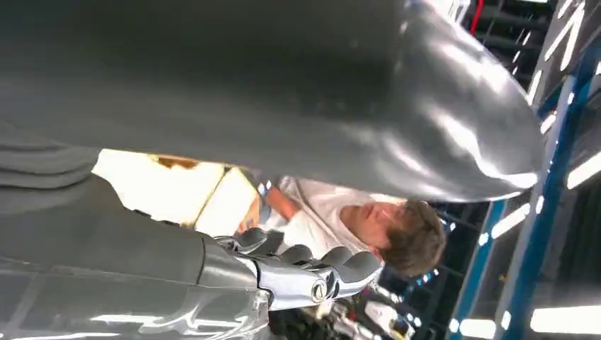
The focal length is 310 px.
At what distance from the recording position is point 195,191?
0.56 metres

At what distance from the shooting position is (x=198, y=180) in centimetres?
55.3

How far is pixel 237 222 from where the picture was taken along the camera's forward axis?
729 mm

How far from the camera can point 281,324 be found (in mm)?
1950

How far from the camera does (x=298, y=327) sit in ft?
6.36

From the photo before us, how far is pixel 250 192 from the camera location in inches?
28.70
